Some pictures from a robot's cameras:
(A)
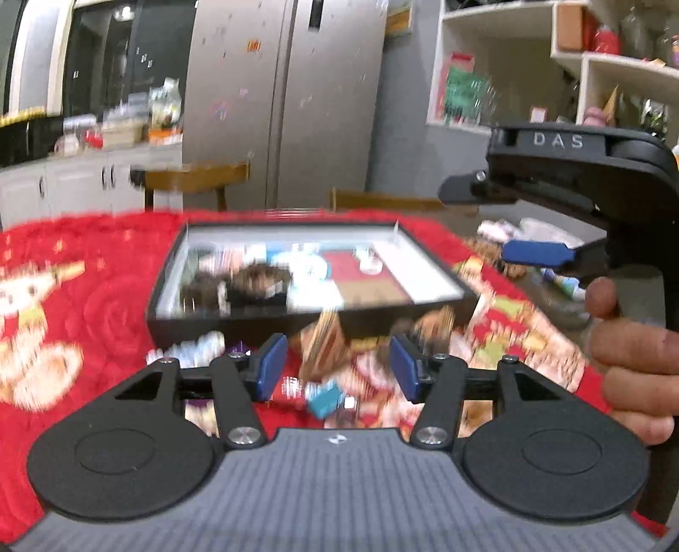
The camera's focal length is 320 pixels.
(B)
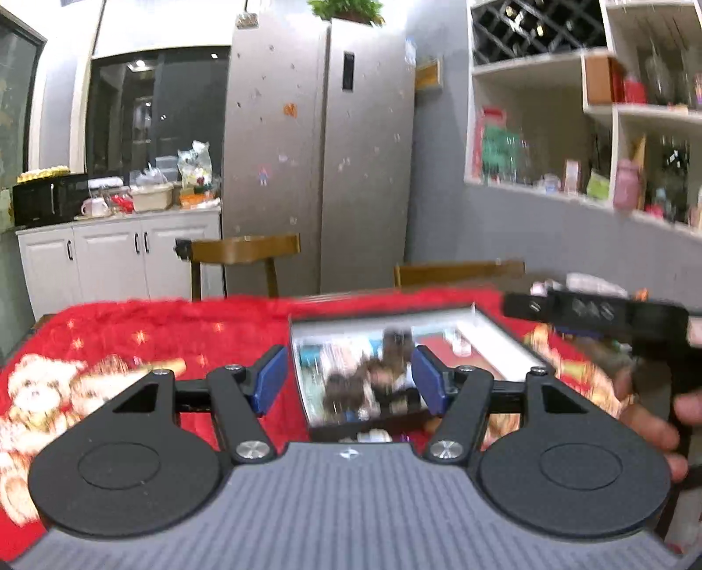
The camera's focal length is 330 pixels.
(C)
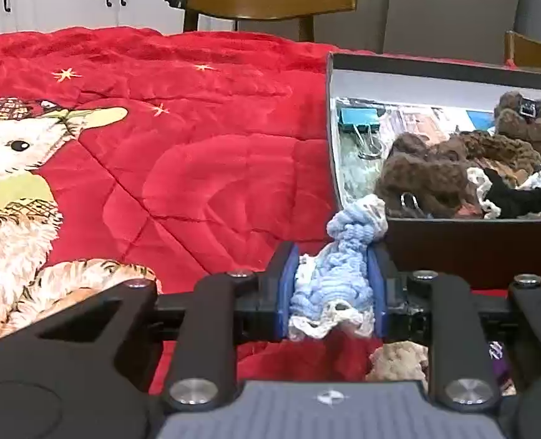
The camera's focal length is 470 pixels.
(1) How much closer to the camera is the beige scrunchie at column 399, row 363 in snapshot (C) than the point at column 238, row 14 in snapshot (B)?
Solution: 0.91 meters
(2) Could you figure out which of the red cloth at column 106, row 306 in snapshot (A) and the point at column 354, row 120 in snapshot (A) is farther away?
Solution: the point at column 354, row 120 in snapshot (A)
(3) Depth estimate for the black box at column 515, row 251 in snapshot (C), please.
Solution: roughly 0.18 meters
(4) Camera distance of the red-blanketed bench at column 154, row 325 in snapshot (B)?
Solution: roughly 0.48 meters
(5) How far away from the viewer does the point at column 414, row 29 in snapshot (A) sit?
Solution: roughly 1.20 meters
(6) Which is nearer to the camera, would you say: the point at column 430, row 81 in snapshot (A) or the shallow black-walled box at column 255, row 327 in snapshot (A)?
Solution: the shallow black-walled box at column 255, row 327 in snapshot (A)
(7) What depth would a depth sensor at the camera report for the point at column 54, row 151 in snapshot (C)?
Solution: roughly 0.29 meters
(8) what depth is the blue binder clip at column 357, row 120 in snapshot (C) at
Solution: roughly 0.31 meters
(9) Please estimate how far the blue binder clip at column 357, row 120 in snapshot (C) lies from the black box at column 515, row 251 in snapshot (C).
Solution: roughly 0.16 meters
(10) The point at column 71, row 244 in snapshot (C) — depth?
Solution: roughly 0.22 meters
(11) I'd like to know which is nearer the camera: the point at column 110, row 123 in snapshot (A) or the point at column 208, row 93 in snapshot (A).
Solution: the point at column 208, row 93 in snapshot (A)
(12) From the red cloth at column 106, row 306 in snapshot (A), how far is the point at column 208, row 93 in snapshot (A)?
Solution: roughly 1.21 meters
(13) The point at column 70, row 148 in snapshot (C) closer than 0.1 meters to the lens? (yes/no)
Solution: no
